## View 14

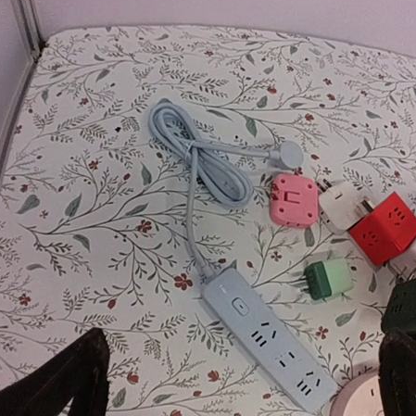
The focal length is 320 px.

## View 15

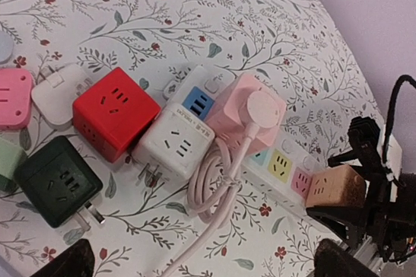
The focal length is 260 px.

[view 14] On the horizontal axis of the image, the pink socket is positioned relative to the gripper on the right.
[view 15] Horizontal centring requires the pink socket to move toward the right.
